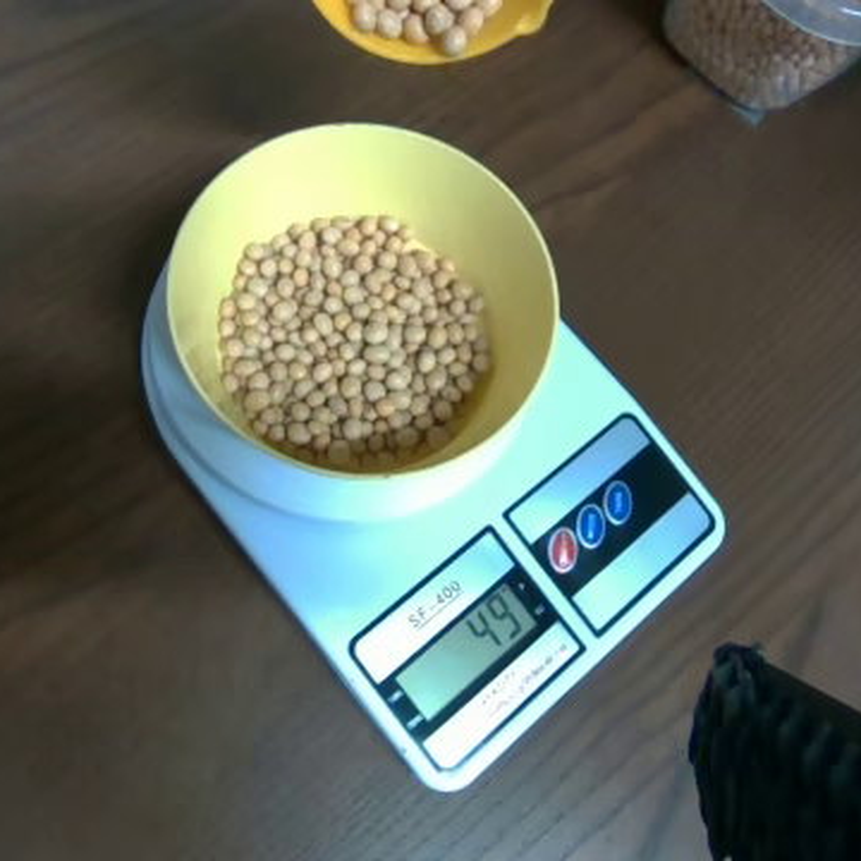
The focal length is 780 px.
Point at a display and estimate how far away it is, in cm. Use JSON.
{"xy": [498, 623], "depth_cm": 27.1}
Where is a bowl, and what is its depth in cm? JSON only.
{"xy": [333, 171], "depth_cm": 26.7}
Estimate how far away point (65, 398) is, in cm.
30.3
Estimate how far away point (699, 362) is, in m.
0.333
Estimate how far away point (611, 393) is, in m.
0.300
